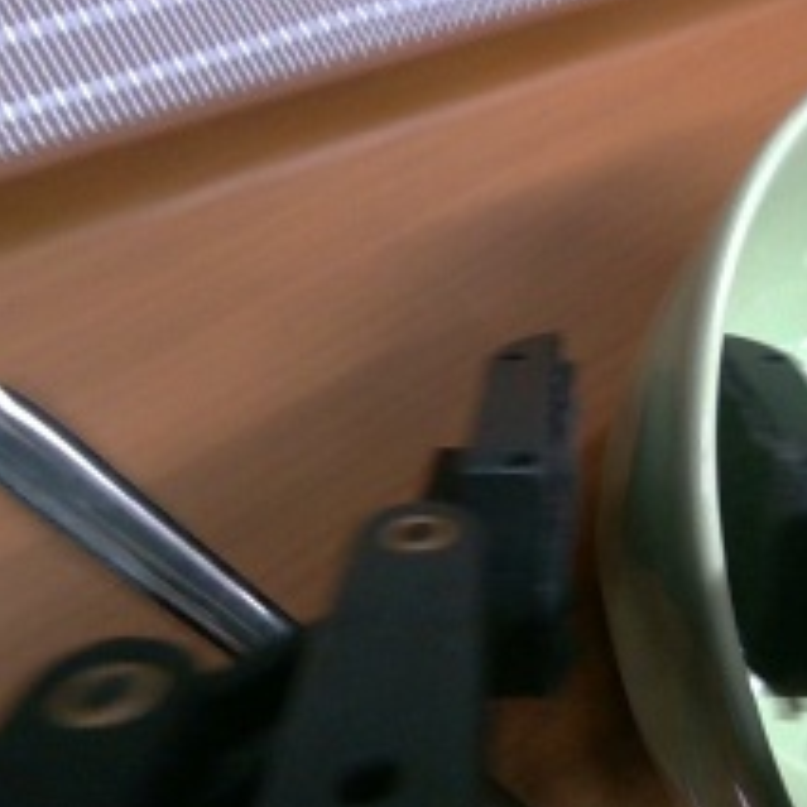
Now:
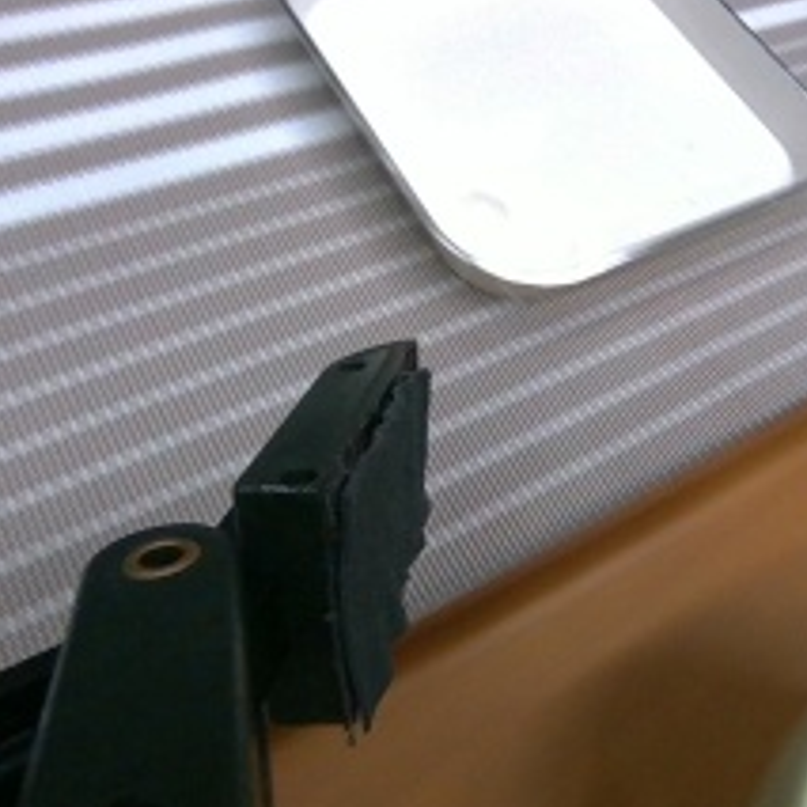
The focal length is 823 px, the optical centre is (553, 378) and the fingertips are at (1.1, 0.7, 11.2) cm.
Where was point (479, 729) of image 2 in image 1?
[288, 267]
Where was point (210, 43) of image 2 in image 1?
out of view
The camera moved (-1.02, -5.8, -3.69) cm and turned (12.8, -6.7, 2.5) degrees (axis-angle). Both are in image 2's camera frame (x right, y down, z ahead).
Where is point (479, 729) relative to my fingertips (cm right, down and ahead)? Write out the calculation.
Match in image 1: (288, 267)
Lens distortion: small
Corrected for the turn = (288, 267) rotated by (-12.8, 6.7, -2.5) degrees = (391, 462)
Disparity in y = 462 - 729 = -267 px
Pixels from centre = 462 - 378 = 84 px
Depth = (focal length * move down - pixels from centre * move ahead) / disparity = (823 * (-5.8) - 84 * (-3.69)) / (-267) = (-4773.4 - (-309.96)) / (-267) = -4463.44 / (-267) = 16.7 cm
Right of the camera = (x - centre x) * depth / focal length = (479 - 553) * 16.7 / 823 = -1.5 cm
Down from the camera = (y - centre y) * depth / focal length = (729 - 378) * 16.7 / 823 = 7.1 cm
Offset = (right, down, depth) - fingertips = (-1.5, 7.1, 16.7) - (1.1, 0.7, 11.2) = (-2.6, 6.4, 5.5) cm
Is that point where the fingertips would close? no
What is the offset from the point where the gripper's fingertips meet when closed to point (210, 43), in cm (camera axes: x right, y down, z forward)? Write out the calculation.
Match in image 1: out of view, so can't triangulate
Depth by eye ≈ 25.5 cm
Right of the camera = (x - centre x) * depth / focal length = (210 - 553) * 25.5 / 823 = -10.6 cm
Down from the camera = (y - centre y) * depth / focal length = (43 - 378) * 25.5 / 823 = -10.4 cm
Offset = (right, down, depth) - fingertips = (-10.6, -10.4, 25.5) - (1.1, 0.7, 11.2) = (-11.7, -11.1, 14.3) cm
Is that point where the fingertips would close? no
